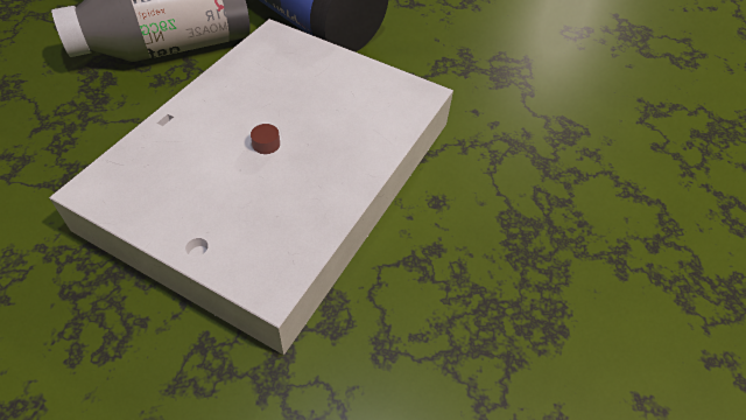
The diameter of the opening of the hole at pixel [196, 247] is 1 centimetre.
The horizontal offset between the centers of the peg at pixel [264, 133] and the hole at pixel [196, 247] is 7 centimetres.
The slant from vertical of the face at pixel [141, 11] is 40 degrees.
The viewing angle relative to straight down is 38 degrees.
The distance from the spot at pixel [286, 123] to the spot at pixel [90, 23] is 15 centimetres.
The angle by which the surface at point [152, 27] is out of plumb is 17 degrees.
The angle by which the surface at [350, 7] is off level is 90 degrees.
